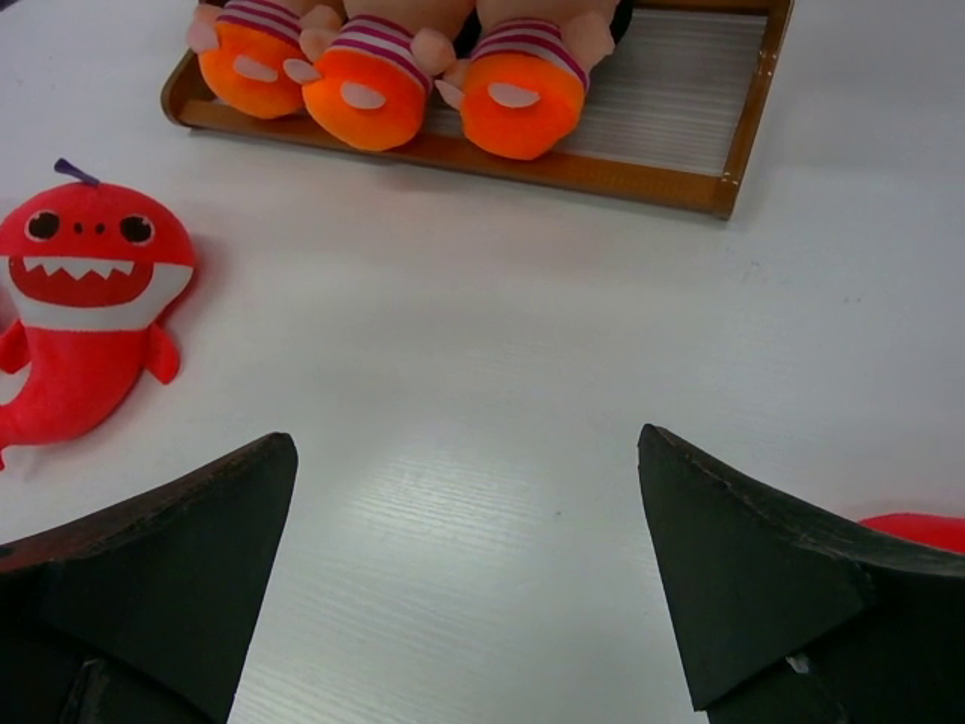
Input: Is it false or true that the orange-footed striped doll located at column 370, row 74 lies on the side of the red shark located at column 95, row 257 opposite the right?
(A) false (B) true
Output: A
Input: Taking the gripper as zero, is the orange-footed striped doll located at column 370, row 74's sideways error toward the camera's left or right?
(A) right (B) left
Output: B
